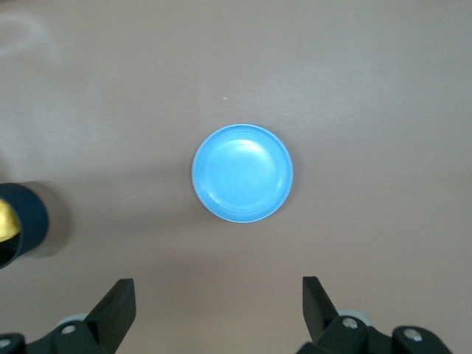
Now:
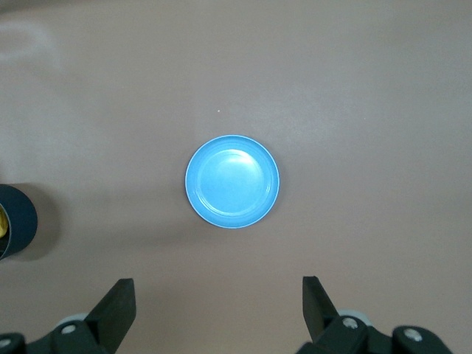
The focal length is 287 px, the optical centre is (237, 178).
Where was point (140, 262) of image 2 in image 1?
[151, 258]
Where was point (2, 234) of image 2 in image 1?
[16, 233]
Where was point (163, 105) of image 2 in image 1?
[166, 94]
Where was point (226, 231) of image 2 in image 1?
[238, 225]
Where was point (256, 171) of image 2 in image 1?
[267, 161]
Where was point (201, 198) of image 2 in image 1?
[210, 192]
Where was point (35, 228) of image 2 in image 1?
[46, 226]
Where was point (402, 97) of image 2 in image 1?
[429, 73]
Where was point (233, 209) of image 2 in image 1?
[244, 202]
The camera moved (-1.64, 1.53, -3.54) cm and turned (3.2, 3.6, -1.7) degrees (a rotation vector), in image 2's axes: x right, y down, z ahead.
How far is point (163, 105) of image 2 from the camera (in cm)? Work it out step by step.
Match in image 1: (166, 94)
Lens distortion: small
With the camera's turn undone = (166, 94) rotated by (-3.2, -3.6, 1.7) degrees = (150, 108)
Shift in x = 150 - 163 = -13 px
Pixels from centre = 150 - 237 = -87 px
Depth = (focal length * move right - pixels from centre * move ahead) / shift = (287 * (-1.64) - (-87) * (-3.54)) / (-13) = (-470.68 - 307.98) / (-13) = -778.66 / (-13) = 59.9 cm
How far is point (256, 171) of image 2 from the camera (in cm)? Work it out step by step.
Match in image 1: (267, 161)
Lens distortion: small
With the camera's turn undone = (267, 161) rotated by (-3.2, -3.6, 1.7) degrees = (249, 178)
Shift in x = 249 - 256 = -7 px, too small to triangulate
Depth by eye: about 60.4 cm
